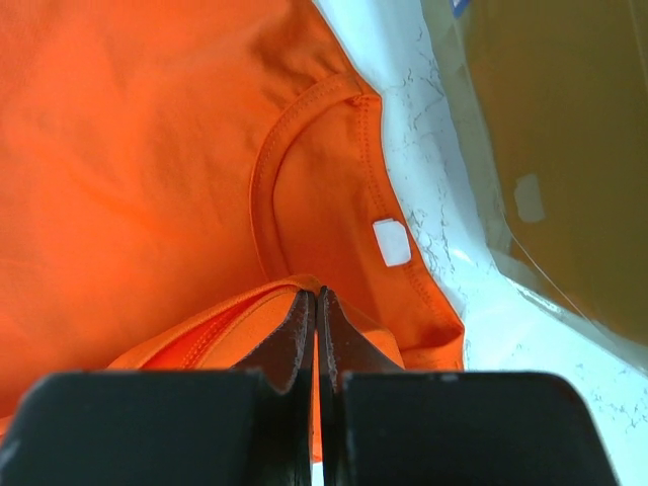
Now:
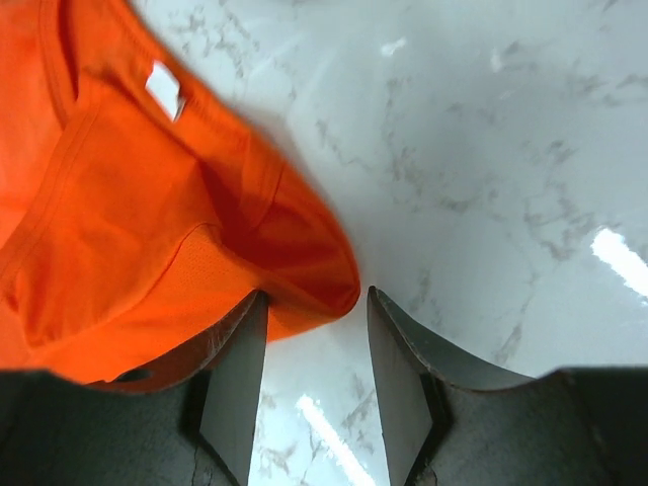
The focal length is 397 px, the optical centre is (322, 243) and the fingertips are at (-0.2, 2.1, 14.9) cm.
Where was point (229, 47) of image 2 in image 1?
[431, 255]
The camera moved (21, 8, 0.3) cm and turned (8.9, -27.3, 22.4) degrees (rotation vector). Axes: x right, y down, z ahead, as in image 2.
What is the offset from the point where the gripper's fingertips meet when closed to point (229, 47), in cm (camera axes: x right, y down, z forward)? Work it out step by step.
Match in image 1: (431, 255)
Lens distortion: small
With the camera's turn undone = (431, 255) rotated by (-8.9, 27.3, -22.4) degrees = (693, 229)
Disparity in x = 693 - 229 = 464 px
Pixels from centre = 693 - 322 = 371 px
Depth = (focal length × move right - pixels from centre × move ahead) / disparity = (397 × 21 - 371 × 0.3) / 464 = (8337 - 111.3) / 464 = 8225.7 / 464 = 17.7 cm
Right of the camera ≈ -4.2 cm
Down from the camera ≈ -8.9 cm
From the fingertips = (right, down, depth) - fingertips = (-4.2, -8.9, 17.7) - (-0.2, 2.1, 14.9) = (-4.0, -11.0, 2.8) cm
Would the fingertips close on that exact spot? no
